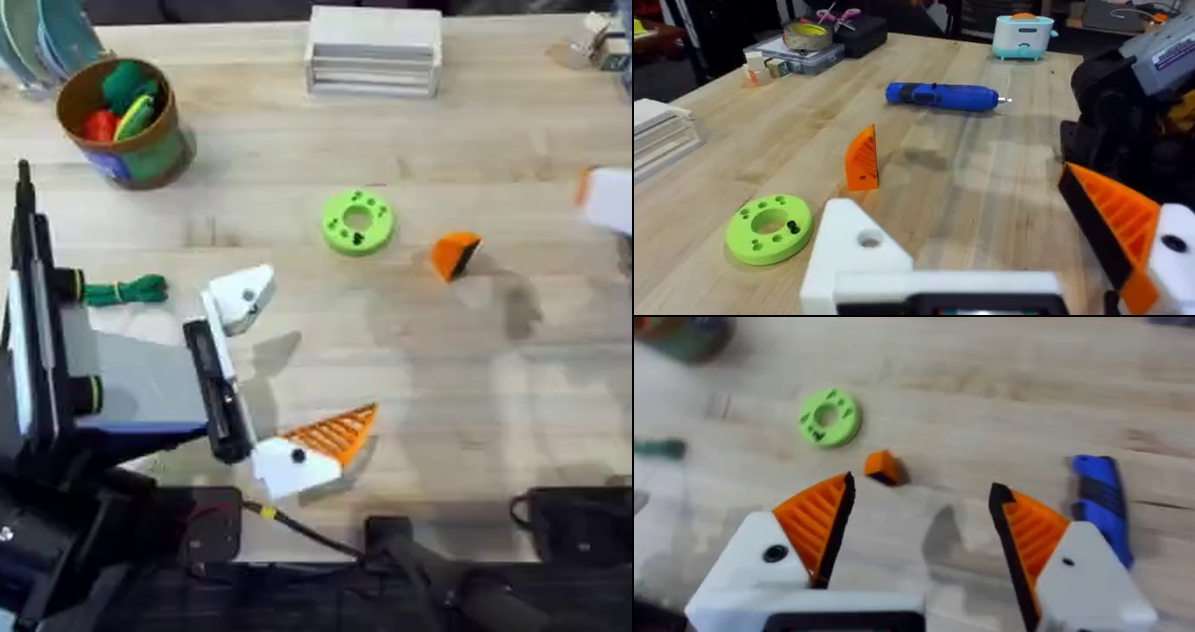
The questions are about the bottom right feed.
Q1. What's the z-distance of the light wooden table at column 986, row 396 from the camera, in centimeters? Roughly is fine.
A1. It's 43 cm away.

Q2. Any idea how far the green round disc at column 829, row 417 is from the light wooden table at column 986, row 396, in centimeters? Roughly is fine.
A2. roughly 22 cm

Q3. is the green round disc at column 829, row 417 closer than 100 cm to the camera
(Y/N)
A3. Y

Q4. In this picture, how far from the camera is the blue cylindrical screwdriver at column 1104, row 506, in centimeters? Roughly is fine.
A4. 33 cm or so.

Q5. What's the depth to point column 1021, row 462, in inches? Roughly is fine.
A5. Its depth is about 16 in.

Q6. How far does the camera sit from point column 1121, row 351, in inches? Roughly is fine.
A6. 16 in, roughly.

